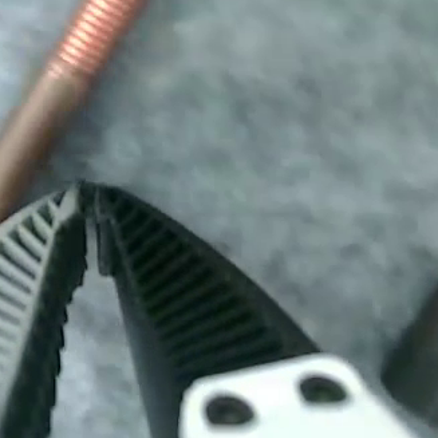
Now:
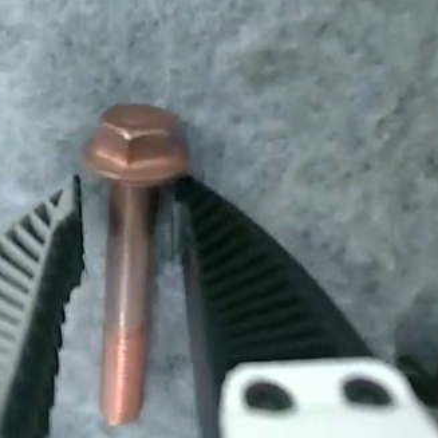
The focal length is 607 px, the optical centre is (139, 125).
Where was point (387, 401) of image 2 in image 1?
on the gripper
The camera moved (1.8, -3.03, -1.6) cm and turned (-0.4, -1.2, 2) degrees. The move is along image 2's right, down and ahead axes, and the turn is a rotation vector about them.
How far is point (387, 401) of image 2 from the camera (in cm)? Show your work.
Same point in image 1: it moves with the camera, so can't triangulate
Estimated depth ≈ 7.4 cm
